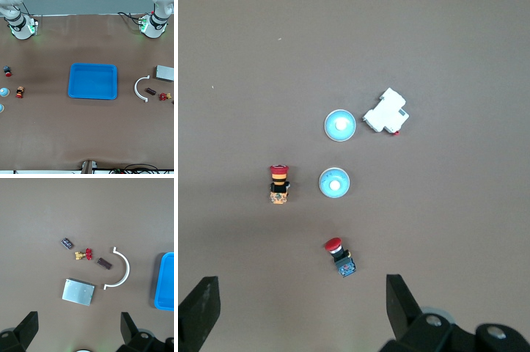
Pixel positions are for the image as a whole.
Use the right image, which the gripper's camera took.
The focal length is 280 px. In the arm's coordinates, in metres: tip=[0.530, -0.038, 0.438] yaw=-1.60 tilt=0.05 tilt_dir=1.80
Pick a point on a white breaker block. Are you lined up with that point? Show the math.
White breaker block: at (387, 112)
Going straight down, the gripper lands at: (323, 180)
Error right in the image ≈ 0.125 m
Error up in the image ≈ 0.133 m
Image right, in the arm's axes = (cos(yaw), sin(yaw)) = (cos(-1.60), sin(-1.60)) = (-0.029, -1.000)
Image up, in the arm's axes = (-sin(yaw), cos(yaw)) = (1.000, -0.029)
Move = error right × image right + error up × image up = 0.125 × (-0.029, -1.000) + 0.133 × (1.000, -0.029) = (0.129, -0.129) m
New position = tip + move = (0.530, -0.038) + (0.129, -0.129) = (0.659, -0.167) m
Distance to move = √(0.129² + (-0.129)²) = 0.182 m
Lined up (within 0.02 m)? 0.182 ≥ 0.02, so no
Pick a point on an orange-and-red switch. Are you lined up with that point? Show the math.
Orange-and-red switch: at (278, 183)
Going straight down, the gripper lands at: (323, 180)
Error right in the image ≈ -0.092 m
Error up in the image ≈ -0.006 m
Image right, in the arm's axes = (cos(yaw), sin(yaw)) = (cos(-1.60), sin(-1.60)) = (-0.029, -1.000)
Image up, in the arm's axes = (-sin(yaw), cos(yaw)) = (1.000, -0.029)
Move = error right × image right + error up × image up = -0.092 × (-0.029, -1.000) + (-0.006) × (1.000, -0.029) = (-0.003, 0.092) m
New position = tip + move = (0.530, -0.038) + (-0.003, 0.092) = (0.527, 0.054) m
Distance to move = √((-0.003)² + 0.092²) = 0.092 m
Lined up (within 0.02 m)? 0.092 ≥ 0.02, so no
